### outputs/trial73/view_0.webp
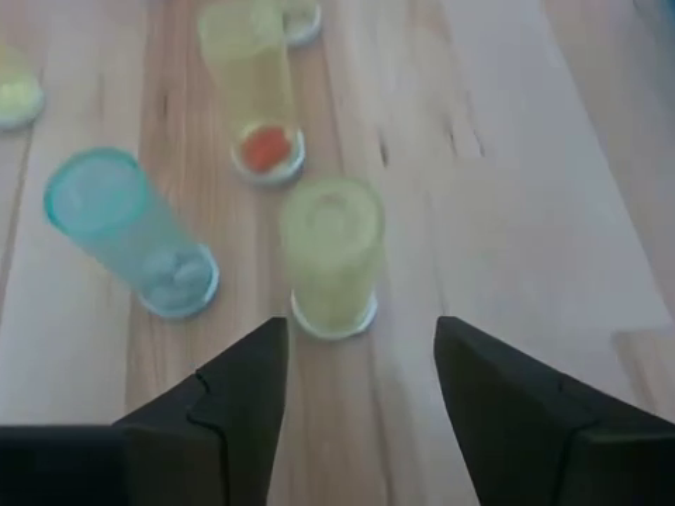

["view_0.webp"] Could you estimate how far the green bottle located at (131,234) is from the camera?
0.100 metres

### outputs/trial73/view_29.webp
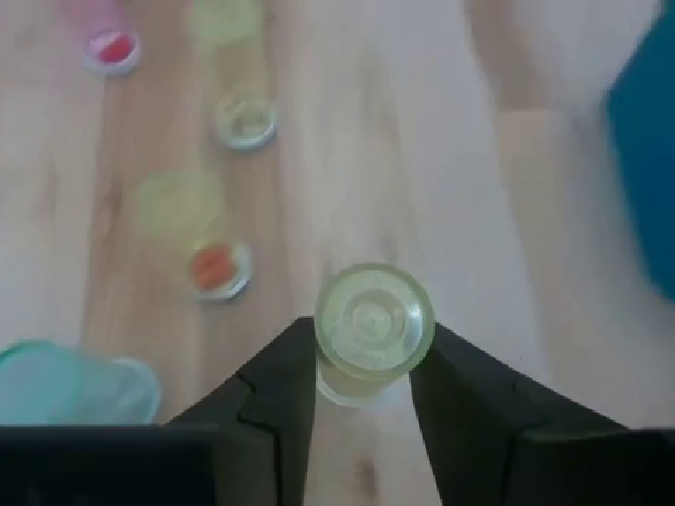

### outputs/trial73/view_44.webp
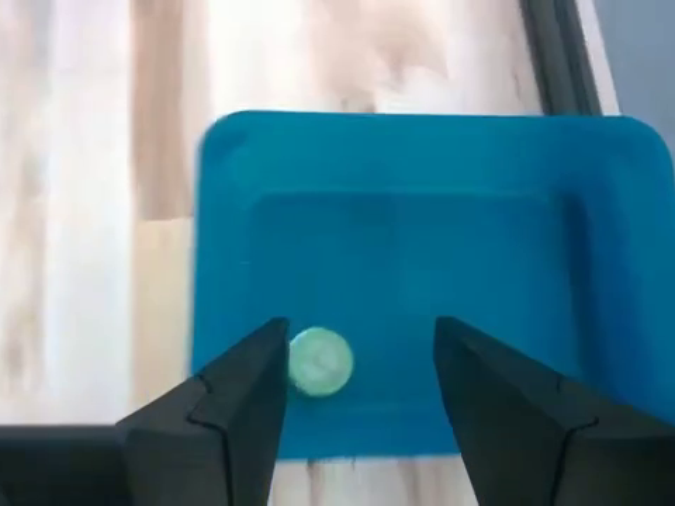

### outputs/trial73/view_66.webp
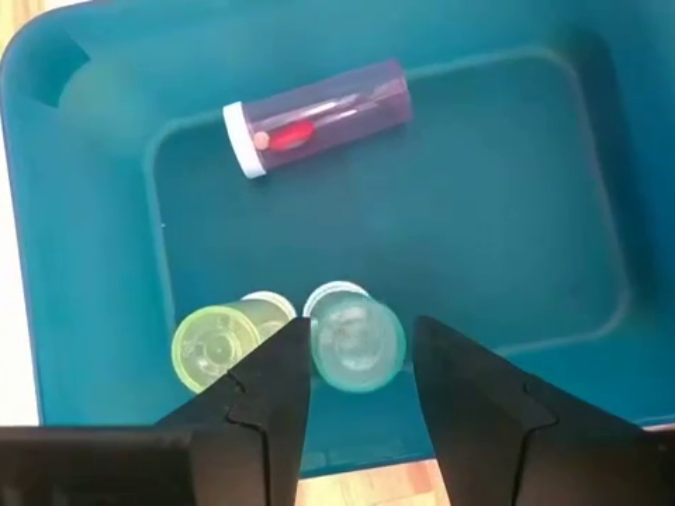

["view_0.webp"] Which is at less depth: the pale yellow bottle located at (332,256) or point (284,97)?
the pale yellow bottle located at (332,256)

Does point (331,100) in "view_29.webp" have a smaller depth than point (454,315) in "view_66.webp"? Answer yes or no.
no

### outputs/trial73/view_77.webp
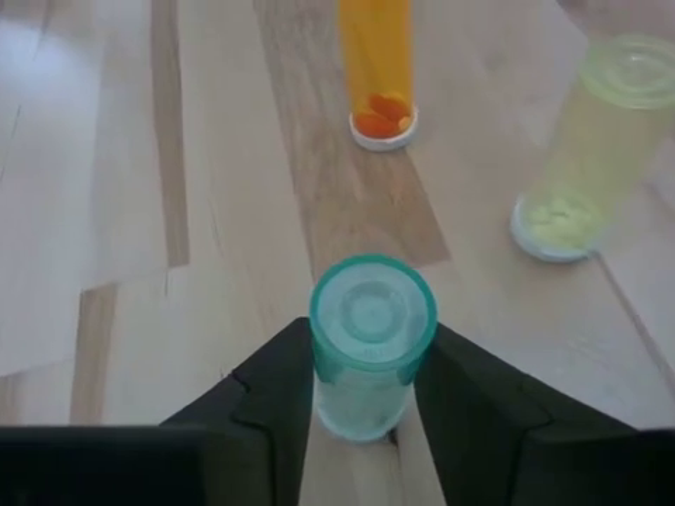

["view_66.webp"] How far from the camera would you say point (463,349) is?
0.087 metres

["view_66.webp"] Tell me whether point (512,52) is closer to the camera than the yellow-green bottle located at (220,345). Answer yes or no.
no

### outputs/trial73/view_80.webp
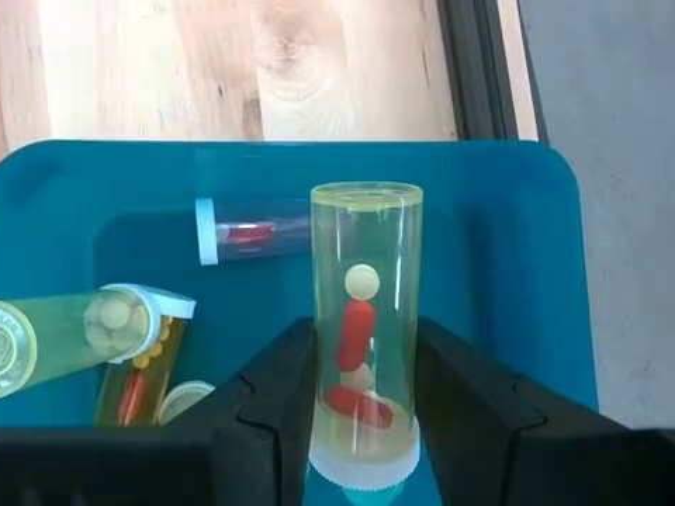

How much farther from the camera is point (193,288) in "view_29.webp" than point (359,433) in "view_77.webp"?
0.051 metres

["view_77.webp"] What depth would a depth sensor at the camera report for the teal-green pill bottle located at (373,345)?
0.086 metres

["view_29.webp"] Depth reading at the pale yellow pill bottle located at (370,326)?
0.087 metres

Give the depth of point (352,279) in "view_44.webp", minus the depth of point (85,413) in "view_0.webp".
0.092 metres

